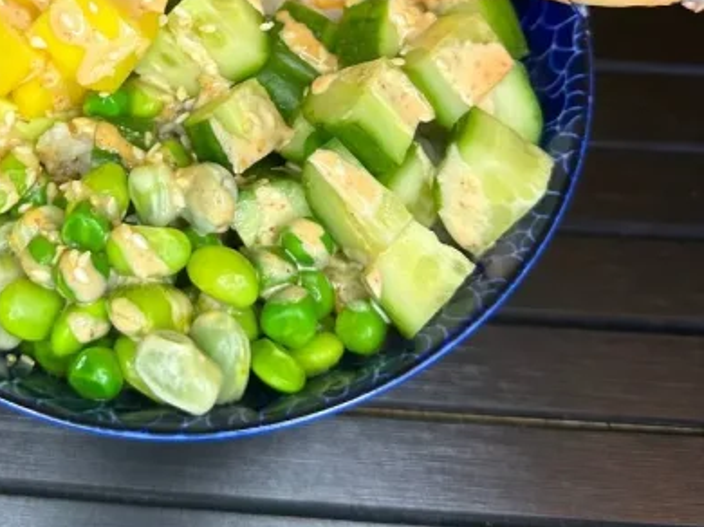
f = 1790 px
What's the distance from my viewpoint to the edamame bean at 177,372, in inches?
13.3 inches

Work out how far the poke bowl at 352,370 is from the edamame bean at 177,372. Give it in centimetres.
3.5 centimetres

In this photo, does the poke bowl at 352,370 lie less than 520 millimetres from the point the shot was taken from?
yes

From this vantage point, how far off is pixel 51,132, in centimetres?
37.0 centimetres

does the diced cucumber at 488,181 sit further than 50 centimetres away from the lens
no

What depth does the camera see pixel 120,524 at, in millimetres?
379 millimetres

